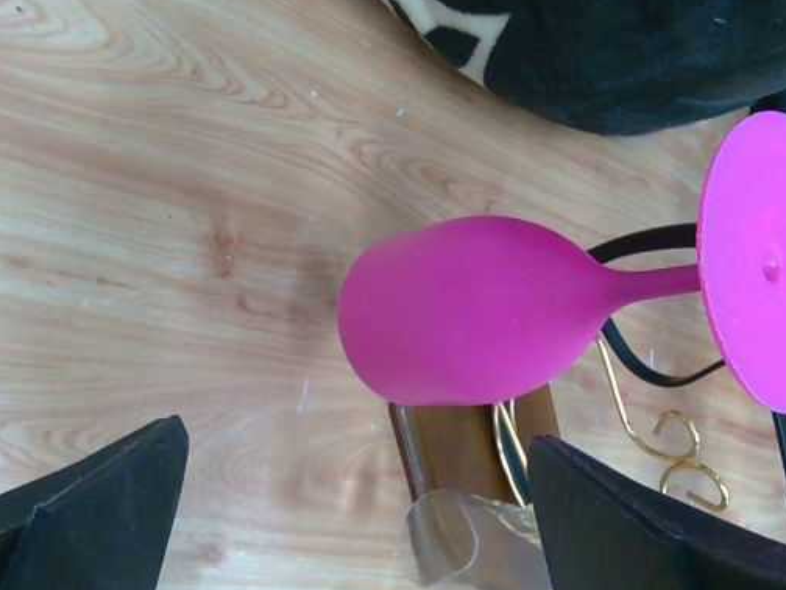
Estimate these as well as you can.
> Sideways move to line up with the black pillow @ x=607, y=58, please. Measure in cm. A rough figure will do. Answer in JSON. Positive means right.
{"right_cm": 13}
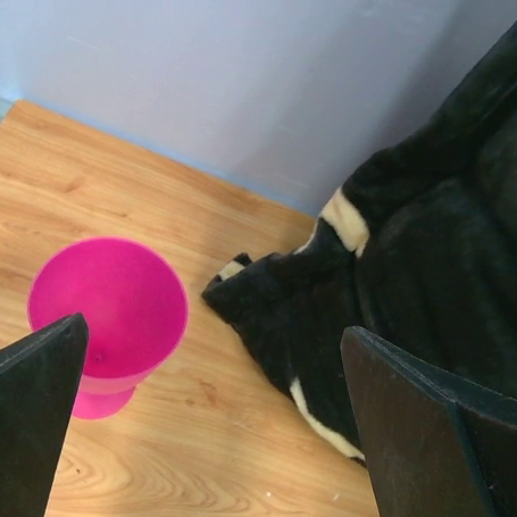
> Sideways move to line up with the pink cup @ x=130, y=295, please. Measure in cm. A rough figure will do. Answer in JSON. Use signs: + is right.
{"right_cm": -6}
